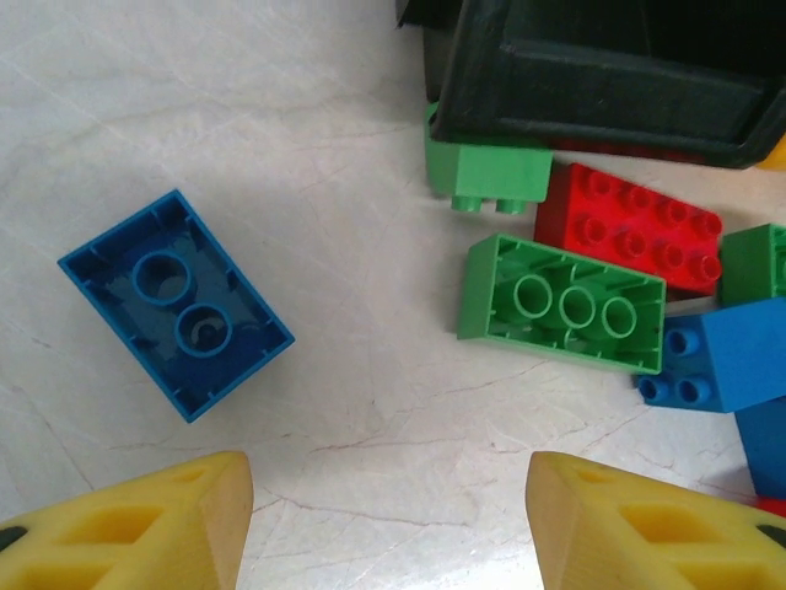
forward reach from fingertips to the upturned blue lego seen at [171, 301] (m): 0.034
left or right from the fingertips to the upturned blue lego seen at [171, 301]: left
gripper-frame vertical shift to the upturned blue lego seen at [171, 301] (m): up 0.021
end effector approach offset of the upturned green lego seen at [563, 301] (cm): 7.0
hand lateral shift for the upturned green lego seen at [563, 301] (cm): right 5.6
